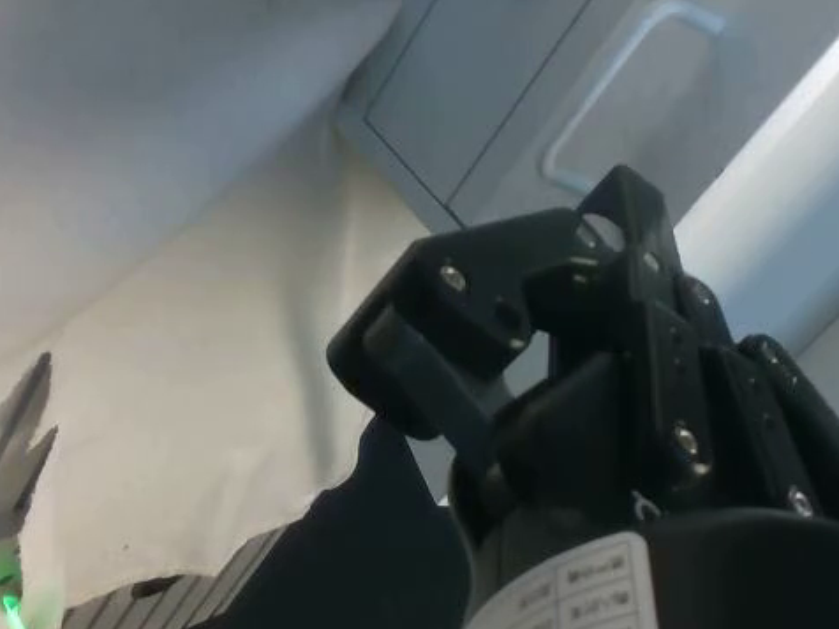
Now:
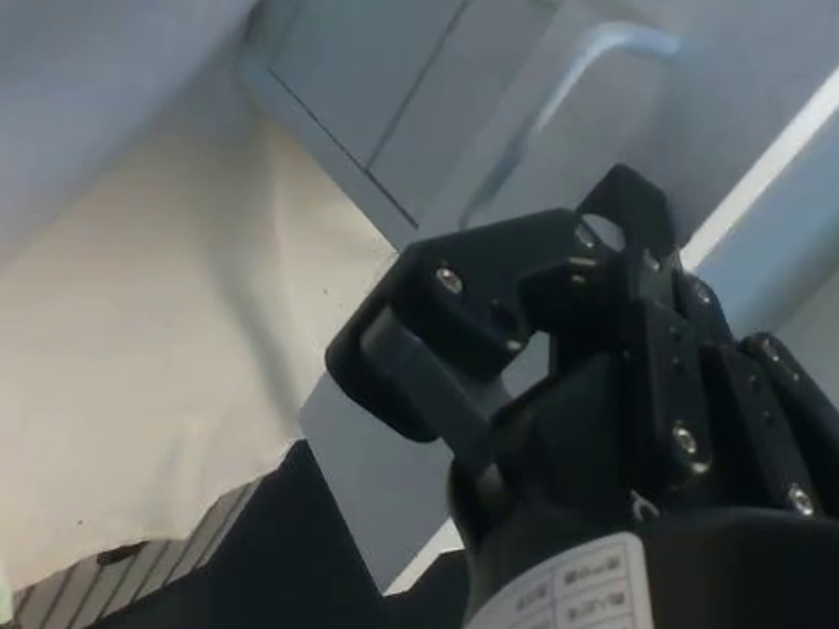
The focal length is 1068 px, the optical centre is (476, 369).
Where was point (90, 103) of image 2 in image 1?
[219, 136]
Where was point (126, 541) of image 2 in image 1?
[162, 573]
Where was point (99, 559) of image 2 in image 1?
[133, 590]
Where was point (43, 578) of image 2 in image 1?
[84, 601]
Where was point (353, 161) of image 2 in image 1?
[434, 200]
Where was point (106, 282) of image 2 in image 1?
[196, 306]
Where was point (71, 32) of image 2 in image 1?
[214, 74]
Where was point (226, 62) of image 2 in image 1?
[327, 114]
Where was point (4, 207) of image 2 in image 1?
[135, 221]
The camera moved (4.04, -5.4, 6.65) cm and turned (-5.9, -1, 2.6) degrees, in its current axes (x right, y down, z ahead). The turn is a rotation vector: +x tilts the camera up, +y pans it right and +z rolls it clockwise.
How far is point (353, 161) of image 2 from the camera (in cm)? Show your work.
In image 1: (434, 200)
Lens distortion: small
With the camera's turn undone = (434, 200) rotated by (5.9, 1, -2.6) degrees = (442, 87)
Shift in x = 442 - 353 = 89 px
Pixels from centre = 442 - 476 = -34 px
Depth = (focal length * move right - pixels from centre * move ahead) / shift = (1068 * 4.04 - (-34) * 6.65) / 89 = (4314.72 - (-226.1)) / 89 = 4540.82 / 89 = 51.0 cm
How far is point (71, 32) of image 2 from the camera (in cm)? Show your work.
In image 1: (214, 74)
Lens distortion: small
With the camera's turn undone = (214, 74) rotated by (5.9, 1, -2.6) degrees = (209, -34)
Shift in x = 209 - 71 = 138 px
Pixels from centre = 209 - 476 = -267 px
Depth = (focal length * move right - pixels from centre * move ahead) / shift = (1068 * 4.04 - (-267) * 6.65) / 138 = (4314.72 - (-1775.55)) / 138 = 6090.27 / 138 = 44.1 cm
